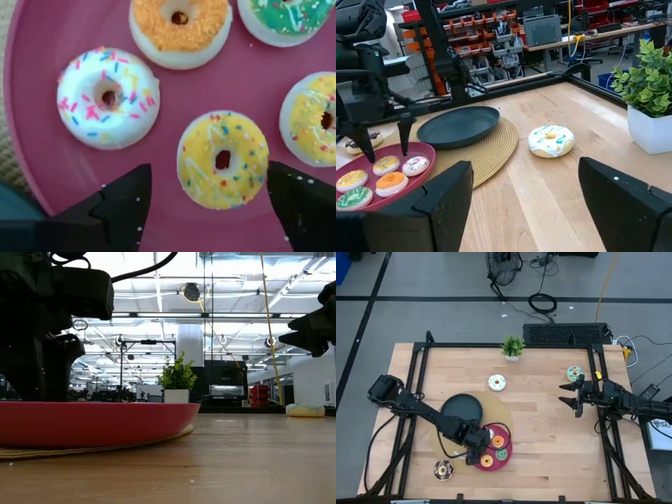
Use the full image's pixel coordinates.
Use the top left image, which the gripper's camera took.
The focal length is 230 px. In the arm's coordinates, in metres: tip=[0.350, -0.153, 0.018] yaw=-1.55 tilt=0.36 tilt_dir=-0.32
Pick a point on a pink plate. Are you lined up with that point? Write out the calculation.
Pink plate: pixel (38, 42)
Spot straight below the gripper: (207, 168)
Error right in the picture ≈ -0.078 m
Error up in the picture ≈ 0.060 m
Picture right, in the arm's axes = (cos(yaw), sin(yaw)) = (cos(-1.55), sin(-1.55)) = (0.021, -1.000)
Picture up, in the arm's axes = (-sin(yaw), cos(yaw)) = (1.000, 0.021)
Move = error right * picture right + error up * picture up = -0.078 * (0.021, -1.000) + 0.060 * (1.000, 0.021) = (0.058, 0.079) m
Target = tip + move = (0.350, -0.153) + (0.058, 0.079) = (0.408, -0.074) m
Distance to move = sqrt(0.058^2 + 0.079^2) = 0.098 m
Lined up (within 0.02 m)? 0.098 >= 0.02, so no
